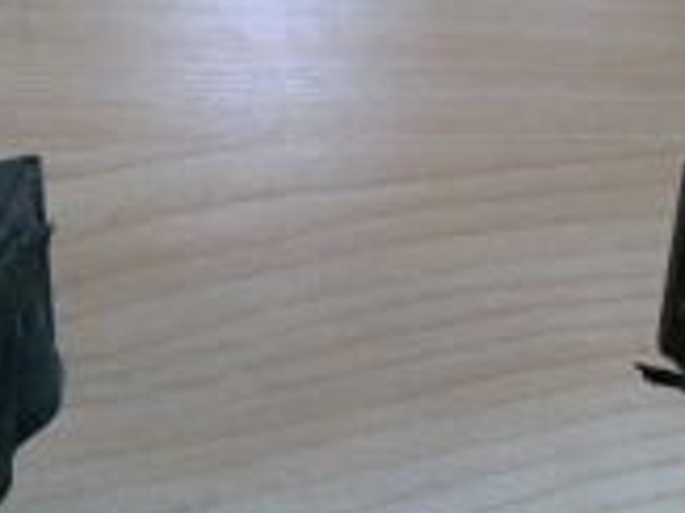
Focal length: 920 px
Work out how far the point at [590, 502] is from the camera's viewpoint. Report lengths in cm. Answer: 14.6 centimeters
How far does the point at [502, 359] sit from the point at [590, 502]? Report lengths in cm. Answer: 2.7 centimeters
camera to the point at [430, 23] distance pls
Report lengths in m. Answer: 0.224 meters
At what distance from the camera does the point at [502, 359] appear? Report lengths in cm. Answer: 16.0 centimeters
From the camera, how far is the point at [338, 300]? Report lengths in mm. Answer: 161 millimeters
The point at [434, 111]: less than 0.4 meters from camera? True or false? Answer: True
